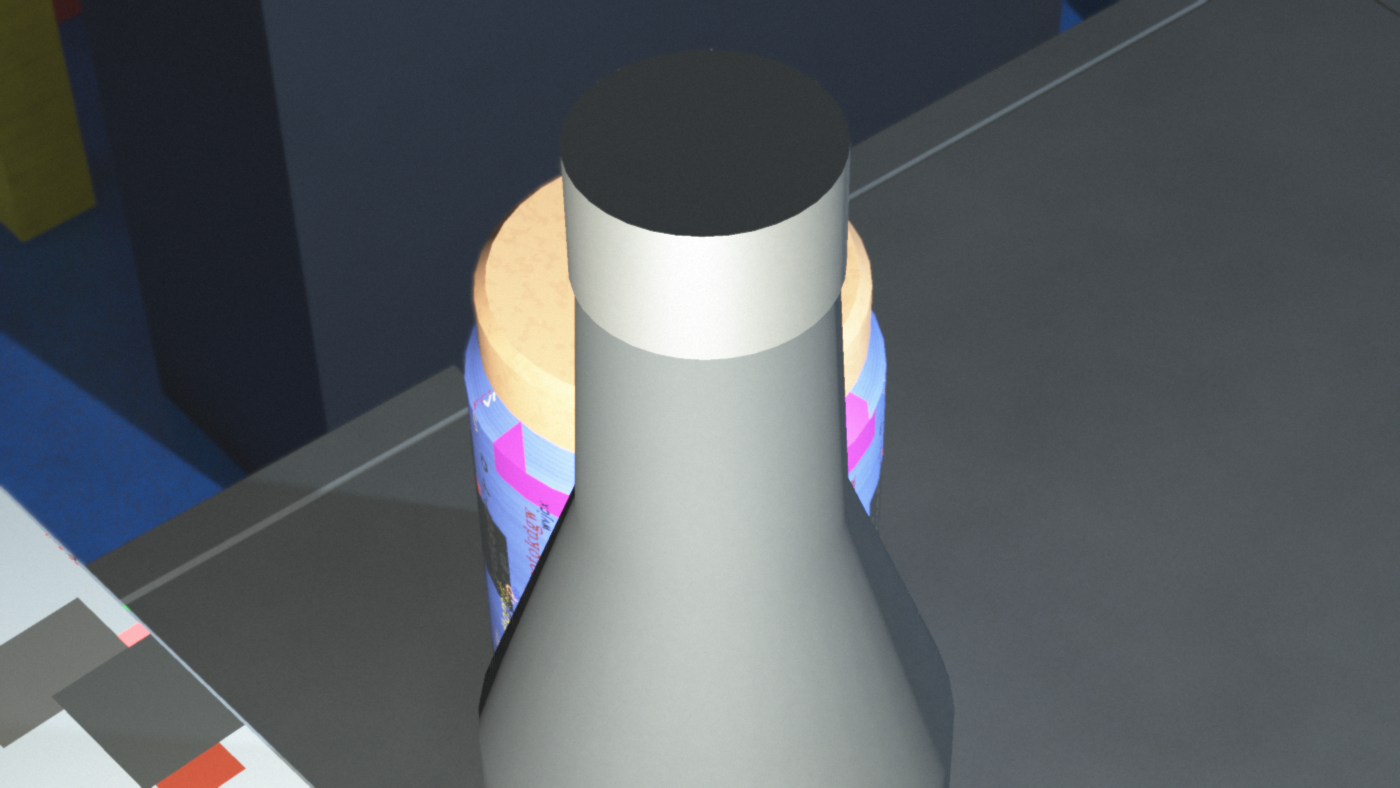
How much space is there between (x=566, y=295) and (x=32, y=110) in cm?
226.5

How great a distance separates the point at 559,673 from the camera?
33.9cm

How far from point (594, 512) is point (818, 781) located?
1.70 inches

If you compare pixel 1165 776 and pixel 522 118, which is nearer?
pixel 1165 776

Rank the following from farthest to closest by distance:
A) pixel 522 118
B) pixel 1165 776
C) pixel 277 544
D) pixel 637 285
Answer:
pixel 522 118, pixel 277 544, pixel 1165 776, pixel 637 285

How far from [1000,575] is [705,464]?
25.9cm

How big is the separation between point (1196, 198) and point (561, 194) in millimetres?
205

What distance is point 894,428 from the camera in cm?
59.0

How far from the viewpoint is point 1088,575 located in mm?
561

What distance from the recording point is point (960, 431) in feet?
1.93

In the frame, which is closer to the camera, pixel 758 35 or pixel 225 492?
pixel 225 492

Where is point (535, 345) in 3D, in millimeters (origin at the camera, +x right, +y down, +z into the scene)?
(-26, -8, 457)

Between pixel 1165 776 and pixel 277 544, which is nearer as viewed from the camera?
pixel 1165 776

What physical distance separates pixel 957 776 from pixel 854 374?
97 mm

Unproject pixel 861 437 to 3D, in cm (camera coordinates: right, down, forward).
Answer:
(2.6, 0.7, 47.1)

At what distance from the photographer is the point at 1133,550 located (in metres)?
0.56

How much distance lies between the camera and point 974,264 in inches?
24.58

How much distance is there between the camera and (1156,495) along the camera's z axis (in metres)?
0.57

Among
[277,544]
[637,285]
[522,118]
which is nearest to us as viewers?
[637,285]

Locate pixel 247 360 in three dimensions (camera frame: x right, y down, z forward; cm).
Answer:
(-37.1, -2.7, 236.1)

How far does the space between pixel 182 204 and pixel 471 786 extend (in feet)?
6.00

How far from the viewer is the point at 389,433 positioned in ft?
1.94

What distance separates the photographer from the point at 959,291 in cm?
61.8
